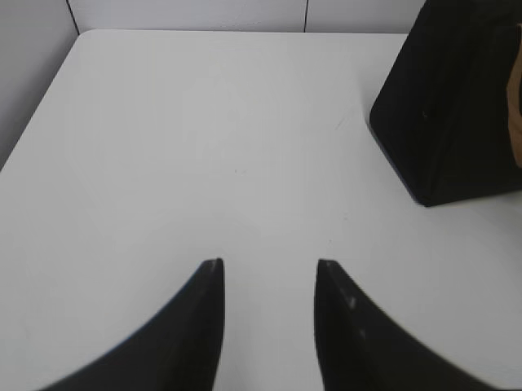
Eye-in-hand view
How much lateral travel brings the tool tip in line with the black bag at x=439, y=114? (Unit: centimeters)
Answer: That's 17.3cm to the right.
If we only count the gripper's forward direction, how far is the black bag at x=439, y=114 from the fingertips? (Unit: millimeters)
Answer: 302mm or so.
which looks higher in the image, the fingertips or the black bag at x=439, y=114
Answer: The black bag at x=439, y=114 is higher in the image.
